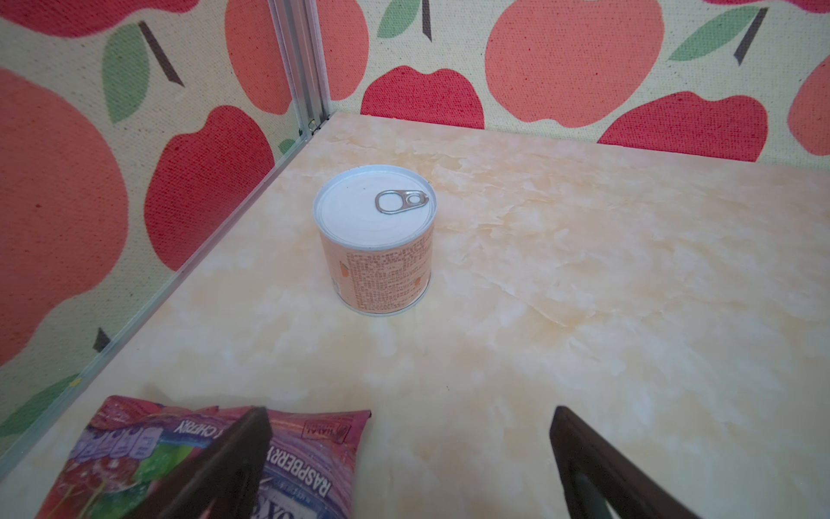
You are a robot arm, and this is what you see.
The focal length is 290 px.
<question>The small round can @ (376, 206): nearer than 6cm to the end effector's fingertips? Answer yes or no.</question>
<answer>No</answer>
